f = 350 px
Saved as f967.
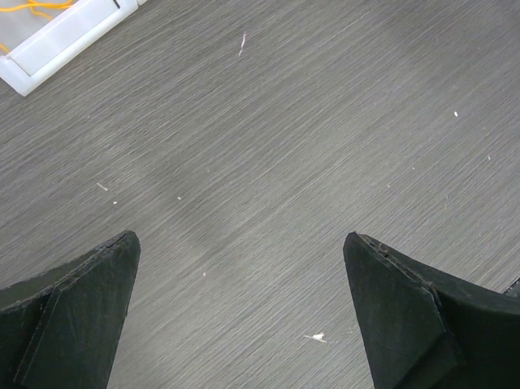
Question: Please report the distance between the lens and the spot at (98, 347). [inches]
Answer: 4.1 in.

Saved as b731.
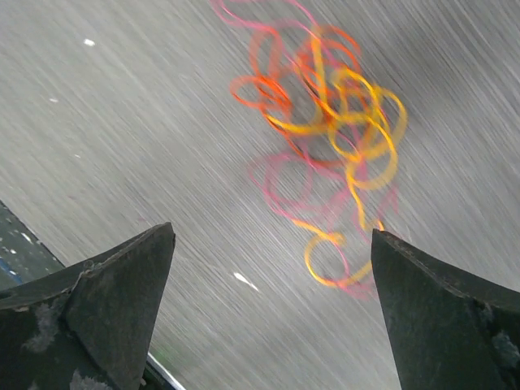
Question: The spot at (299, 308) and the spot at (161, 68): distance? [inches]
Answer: 9.2 in.

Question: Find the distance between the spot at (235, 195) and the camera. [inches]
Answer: 11.6 in.

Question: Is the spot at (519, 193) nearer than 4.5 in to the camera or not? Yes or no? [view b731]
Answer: No.

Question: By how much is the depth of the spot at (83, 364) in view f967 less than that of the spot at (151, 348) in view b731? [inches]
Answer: 11.2 in.

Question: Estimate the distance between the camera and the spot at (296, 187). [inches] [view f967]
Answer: 13.5 in.

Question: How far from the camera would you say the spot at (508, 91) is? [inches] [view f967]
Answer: 15.7 in.

